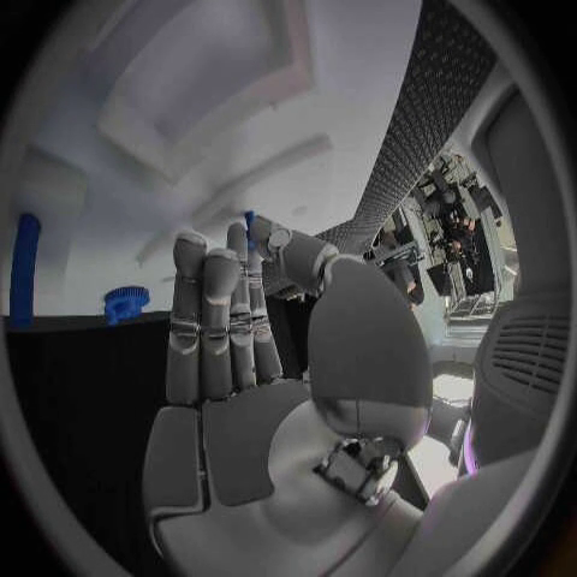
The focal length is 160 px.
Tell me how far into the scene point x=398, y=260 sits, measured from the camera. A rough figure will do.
1153 mm
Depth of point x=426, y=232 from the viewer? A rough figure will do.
1945 mm
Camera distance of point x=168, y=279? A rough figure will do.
176 mm
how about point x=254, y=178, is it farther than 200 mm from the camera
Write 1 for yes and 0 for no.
0
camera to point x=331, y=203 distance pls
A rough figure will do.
168 mm
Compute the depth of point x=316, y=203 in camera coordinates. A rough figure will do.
154 mm
